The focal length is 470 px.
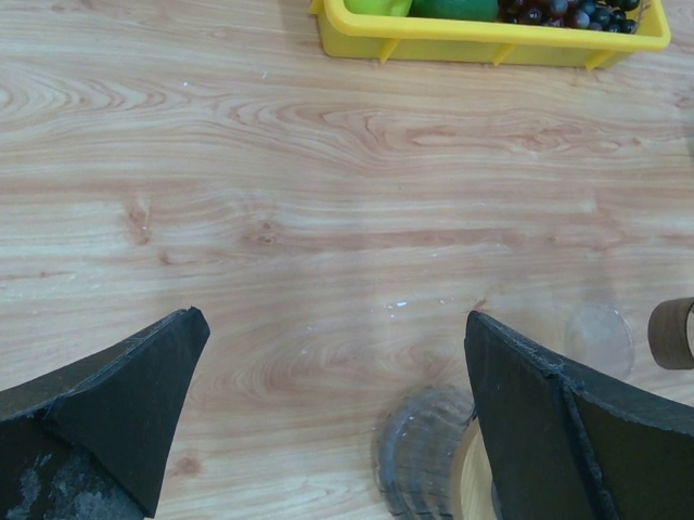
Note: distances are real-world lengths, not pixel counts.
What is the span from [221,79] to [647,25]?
1.442 ft

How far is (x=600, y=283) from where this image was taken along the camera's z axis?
1.525 feet

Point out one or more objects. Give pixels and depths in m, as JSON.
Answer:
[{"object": "bare table", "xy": [191, 163], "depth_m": 0.349}]

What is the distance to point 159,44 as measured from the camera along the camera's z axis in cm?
35.9

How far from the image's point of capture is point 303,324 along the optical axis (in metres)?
0.353

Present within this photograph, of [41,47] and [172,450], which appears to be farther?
[41,47]

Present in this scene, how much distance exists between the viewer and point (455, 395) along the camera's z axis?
1.239 feet

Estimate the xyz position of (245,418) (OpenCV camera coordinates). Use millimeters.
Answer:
(-71, 111, 325)

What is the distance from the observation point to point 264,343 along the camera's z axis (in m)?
0.340

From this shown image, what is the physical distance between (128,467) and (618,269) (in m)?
0.499

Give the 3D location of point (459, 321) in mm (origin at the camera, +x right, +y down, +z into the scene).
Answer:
(95, 52, 401)

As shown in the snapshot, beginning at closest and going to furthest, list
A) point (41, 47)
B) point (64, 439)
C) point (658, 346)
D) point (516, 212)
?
point (64, 439)
point (41, 47)
point (658, 346)
point (516, 212)

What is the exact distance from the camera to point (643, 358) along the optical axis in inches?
18.31

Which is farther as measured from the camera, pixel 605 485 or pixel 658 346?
pixel 658 346

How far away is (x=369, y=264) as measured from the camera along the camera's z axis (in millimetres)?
382

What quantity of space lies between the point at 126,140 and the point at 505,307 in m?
0.339

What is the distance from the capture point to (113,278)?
314 mm

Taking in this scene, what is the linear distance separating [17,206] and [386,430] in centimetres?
30.3
